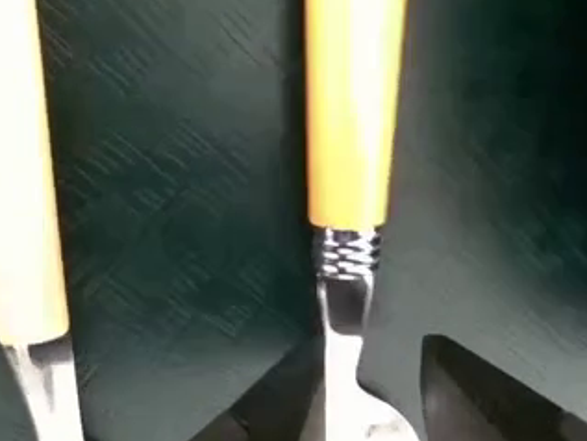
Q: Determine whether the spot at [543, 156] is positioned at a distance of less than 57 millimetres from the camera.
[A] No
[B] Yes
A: A
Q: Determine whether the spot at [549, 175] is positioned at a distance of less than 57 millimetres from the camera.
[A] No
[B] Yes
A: A
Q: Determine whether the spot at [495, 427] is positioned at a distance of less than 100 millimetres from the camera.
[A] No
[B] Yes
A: B
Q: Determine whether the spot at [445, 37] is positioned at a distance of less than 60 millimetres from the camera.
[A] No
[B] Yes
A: A
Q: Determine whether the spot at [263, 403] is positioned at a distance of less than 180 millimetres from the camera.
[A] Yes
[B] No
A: A
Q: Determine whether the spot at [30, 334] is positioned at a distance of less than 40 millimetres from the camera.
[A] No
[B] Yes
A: A
